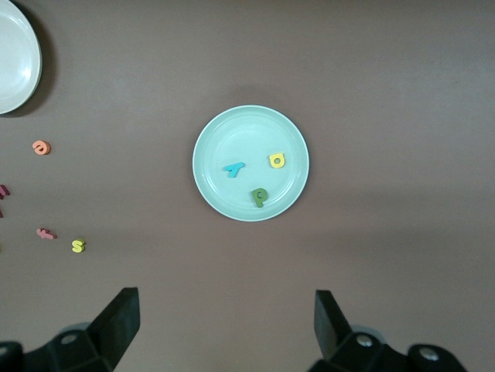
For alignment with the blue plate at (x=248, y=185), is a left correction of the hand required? No.
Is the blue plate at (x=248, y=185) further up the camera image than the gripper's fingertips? Yes.
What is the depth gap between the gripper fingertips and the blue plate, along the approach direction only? 14.9 inches.
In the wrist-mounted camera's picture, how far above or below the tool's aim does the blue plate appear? 0.7 inches up.
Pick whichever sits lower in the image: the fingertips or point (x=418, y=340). Point (x=418, y=340).
